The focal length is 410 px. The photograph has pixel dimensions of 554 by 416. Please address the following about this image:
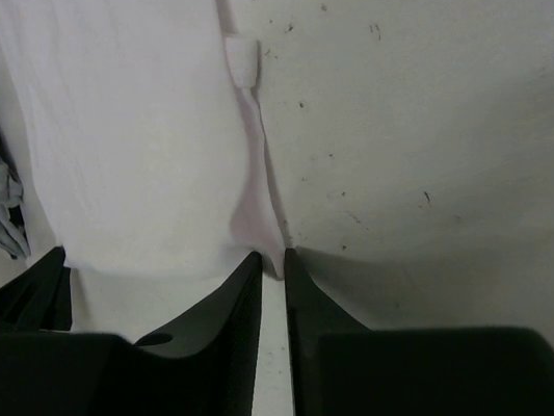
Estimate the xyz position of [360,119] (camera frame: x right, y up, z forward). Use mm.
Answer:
(23, 25, 113)

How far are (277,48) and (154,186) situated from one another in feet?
0.396

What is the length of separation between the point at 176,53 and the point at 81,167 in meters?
0.176

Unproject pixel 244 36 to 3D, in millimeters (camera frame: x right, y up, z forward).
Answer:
(-11, 58, 138)

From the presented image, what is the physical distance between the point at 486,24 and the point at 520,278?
5.6 centimetres

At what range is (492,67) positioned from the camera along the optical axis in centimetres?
8.4

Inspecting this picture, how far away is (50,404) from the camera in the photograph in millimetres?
31

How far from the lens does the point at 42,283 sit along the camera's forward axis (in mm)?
382

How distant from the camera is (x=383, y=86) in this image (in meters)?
0.105

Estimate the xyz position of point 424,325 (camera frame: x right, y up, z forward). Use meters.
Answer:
(0.042, -0.033, 0.115)

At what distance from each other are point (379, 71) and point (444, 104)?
0.064 feet

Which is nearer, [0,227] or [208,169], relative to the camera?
[208,169]

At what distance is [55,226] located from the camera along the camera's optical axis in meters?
0.424

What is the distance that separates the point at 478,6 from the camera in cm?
8.3

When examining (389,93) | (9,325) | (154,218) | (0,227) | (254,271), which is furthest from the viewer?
(0,227)

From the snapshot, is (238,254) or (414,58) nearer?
(414,58)

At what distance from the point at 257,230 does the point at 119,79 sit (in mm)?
125

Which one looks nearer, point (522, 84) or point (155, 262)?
point (522, 84)

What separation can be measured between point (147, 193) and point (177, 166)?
0.144ft

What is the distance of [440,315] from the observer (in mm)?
110

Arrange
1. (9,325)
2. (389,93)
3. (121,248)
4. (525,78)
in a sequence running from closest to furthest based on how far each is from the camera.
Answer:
1. (525,78)
2. (389,93)
3. (121,248)
4. (9,325)

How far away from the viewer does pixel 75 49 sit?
0.258m

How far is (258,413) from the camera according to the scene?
202 mm
